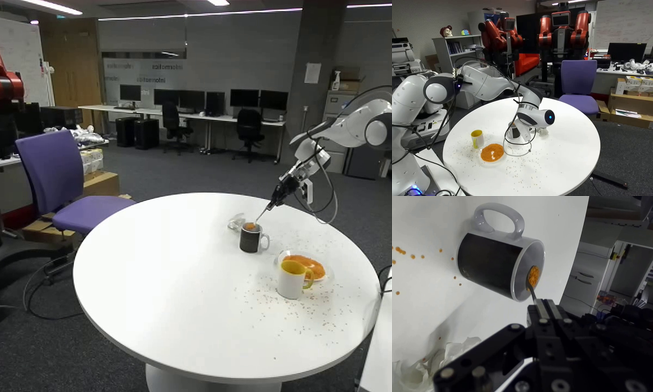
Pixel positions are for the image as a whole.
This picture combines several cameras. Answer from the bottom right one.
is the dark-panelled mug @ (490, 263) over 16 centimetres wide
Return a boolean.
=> False
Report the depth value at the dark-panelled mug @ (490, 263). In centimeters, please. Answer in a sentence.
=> The distance between the lens and the dark-panelled mug @ (490, 263) is 24.5 centimetres.
